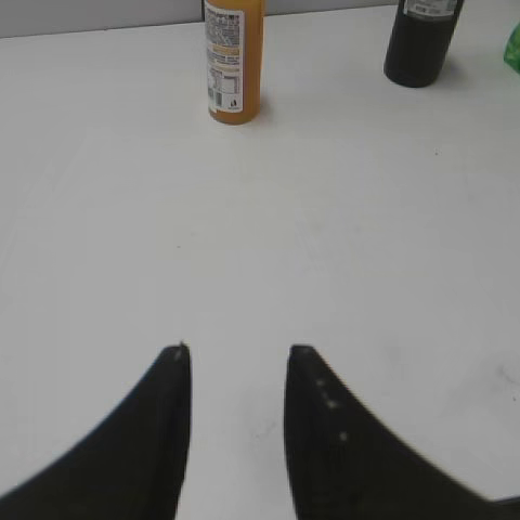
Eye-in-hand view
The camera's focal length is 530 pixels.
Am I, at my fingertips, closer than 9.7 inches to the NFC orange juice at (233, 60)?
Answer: no
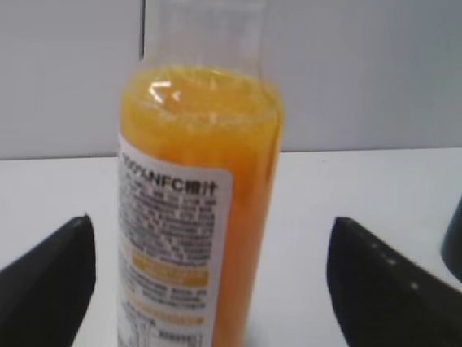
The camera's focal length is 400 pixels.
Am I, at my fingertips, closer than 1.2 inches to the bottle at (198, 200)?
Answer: yes
